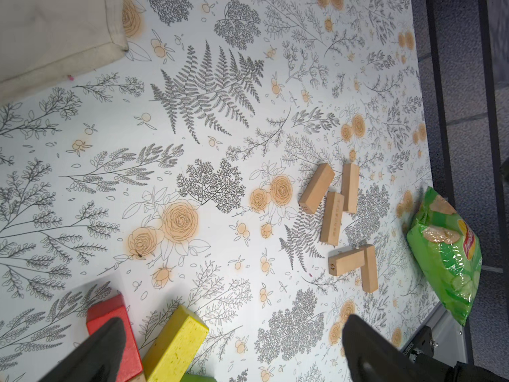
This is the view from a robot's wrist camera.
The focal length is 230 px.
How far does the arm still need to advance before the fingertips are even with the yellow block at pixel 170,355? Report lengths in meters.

0.059 m

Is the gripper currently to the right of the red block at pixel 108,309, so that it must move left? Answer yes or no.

yes

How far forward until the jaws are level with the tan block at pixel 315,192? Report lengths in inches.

9.0 in

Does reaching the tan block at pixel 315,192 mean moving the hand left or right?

right

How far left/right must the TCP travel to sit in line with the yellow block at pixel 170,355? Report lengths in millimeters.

left: 54 mm

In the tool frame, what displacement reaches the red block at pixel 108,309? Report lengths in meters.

left: 0.100 m; down: 0.071 m; forward: 0.064 m

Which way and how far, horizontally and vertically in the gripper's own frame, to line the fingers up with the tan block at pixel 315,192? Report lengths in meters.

right: 0.122 m; down: 0.050 m

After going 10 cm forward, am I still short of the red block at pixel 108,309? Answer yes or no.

no

